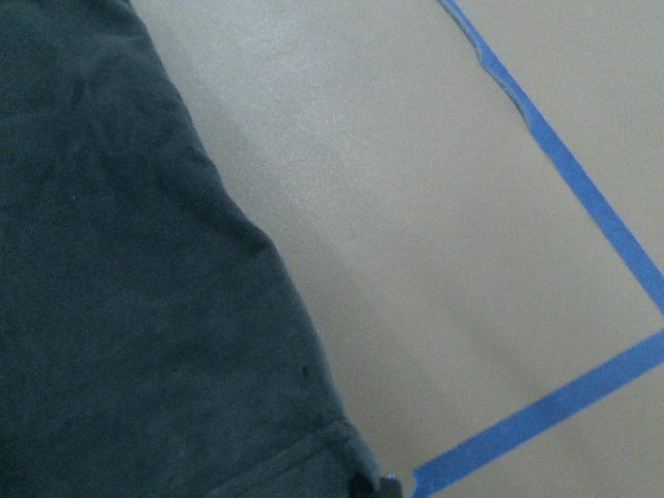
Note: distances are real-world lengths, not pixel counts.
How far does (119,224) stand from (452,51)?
0.174 metres

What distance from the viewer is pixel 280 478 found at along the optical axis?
16.6 cm

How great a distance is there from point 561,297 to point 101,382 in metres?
0.183

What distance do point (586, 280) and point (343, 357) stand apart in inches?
4.04

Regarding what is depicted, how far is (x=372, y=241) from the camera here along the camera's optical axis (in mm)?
202

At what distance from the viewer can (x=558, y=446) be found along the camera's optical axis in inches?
6.84

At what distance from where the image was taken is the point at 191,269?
19.4 centimetres

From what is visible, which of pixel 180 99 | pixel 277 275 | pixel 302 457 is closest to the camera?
pixel 302 457

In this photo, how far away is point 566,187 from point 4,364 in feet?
0.789

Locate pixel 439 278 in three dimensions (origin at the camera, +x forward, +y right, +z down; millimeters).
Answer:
(196, 43, 13)

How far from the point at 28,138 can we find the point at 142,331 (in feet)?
0.350

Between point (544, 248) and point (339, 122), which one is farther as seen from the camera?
point (339, 122)

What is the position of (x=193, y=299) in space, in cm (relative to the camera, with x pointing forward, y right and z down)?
(19.1, -5.6, 2.1)

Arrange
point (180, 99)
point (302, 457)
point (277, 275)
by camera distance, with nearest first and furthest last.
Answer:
point (302, 457)
point (277, 275)
point (180, 99)

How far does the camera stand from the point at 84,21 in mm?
233

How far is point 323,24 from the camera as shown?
24.1cm

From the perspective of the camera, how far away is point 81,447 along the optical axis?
0.571 ft

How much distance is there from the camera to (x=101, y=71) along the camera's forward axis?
22.0cm

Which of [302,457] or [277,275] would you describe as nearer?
[302,457]

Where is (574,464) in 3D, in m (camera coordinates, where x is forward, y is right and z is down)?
(0.172, 0.086, 0.078)

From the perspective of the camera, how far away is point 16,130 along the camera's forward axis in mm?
217

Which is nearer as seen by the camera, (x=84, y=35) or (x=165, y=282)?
(x=165, y=282)

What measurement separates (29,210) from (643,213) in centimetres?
26.2
